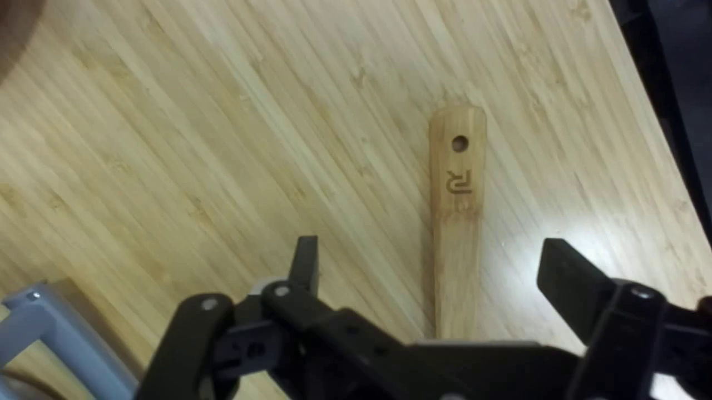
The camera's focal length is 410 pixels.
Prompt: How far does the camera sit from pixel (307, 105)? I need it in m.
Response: 0.191 meters

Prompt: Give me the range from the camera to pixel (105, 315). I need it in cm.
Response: 22.8 centimeters

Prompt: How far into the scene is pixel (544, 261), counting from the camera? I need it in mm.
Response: 157 millimeters

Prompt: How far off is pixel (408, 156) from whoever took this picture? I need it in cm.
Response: 20.0 centimeters

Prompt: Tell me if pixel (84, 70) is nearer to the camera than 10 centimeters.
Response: No

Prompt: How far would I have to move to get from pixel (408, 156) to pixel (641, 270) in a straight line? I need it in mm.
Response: 144 millimeters

